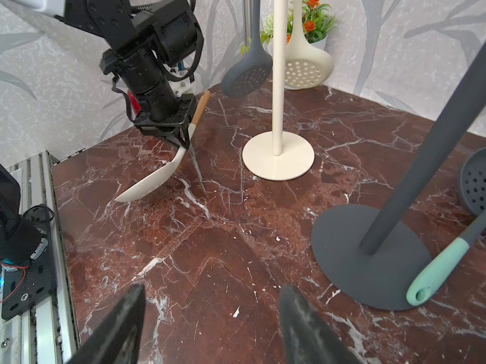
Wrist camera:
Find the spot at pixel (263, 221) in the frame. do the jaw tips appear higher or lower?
lower
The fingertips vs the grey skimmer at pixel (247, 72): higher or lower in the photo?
lower
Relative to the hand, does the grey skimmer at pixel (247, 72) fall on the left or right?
right
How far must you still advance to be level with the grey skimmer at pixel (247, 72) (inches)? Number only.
13.7
